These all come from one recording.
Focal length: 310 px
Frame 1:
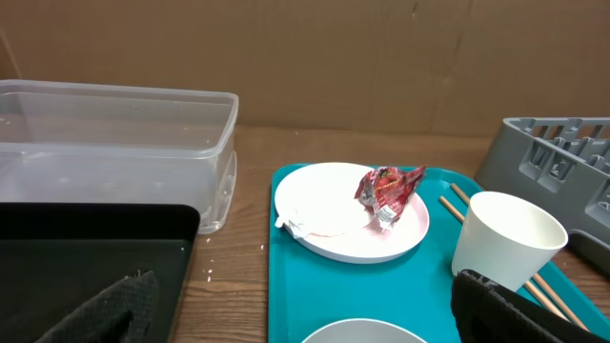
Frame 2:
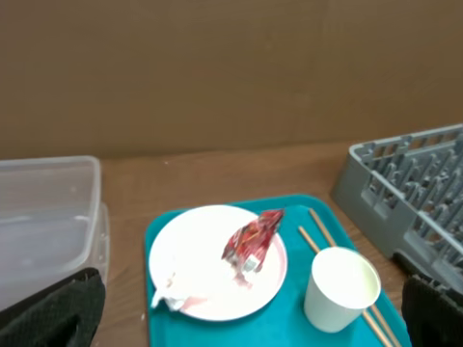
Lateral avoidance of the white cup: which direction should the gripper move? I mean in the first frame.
Left.
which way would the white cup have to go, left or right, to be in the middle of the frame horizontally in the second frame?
Left.
